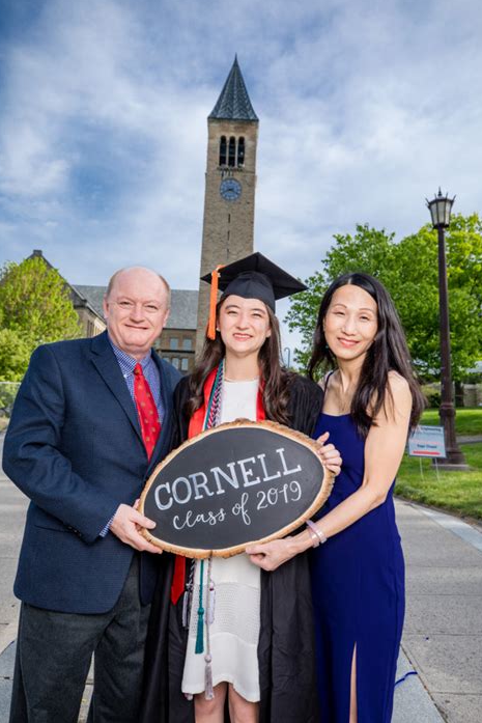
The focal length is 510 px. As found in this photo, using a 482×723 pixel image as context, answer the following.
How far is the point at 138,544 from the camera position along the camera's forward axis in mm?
2063

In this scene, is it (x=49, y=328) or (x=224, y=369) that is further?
(x=49, y=328)

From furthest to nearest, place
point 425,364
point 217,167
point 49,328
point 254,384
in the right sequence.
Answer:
point 217,167, point 49,328, point 425,364, point 254,384

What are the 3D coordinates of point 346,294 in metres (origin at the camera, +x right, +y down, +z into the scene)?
(0.50, -0.32, 2.40)

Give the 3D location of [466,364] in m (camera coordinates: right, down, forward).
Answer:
(9.09, 0.13, 20.55)

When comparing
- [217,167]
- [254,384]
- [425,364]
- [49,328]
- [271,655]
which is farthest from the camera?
[217,167]

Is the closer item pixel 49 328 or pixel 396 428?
pixel 396 428

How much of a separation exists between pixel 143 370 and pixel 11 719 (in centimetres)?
161

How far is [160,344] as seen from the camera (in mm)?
74852

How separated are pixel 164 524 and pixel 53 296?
3459 centimetres

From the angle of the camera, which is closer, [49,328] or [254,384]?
[254,384]

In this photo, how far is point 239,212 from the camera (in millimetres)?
44920

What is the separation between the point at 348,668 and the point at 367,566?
1.38ft

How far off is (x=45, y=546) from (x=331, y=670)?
1328 millimetres

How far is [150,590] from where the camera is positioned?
229cm

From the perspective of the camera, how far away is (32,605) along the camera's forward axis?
2127mm

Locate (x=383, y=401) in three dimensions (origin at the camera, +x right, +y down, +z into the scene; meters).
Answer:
(0.62, 0.18, 2.23)

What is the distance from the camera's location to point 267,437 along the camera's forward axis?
2152mm

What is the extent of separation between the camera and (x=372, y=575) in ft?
7.12

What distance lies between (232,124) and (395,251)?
3208 centimetres

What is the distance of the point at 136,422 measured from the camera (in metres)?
2.23

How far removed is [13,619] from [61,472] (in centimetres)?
263

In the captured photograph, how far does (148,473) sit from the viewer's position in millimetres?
2218
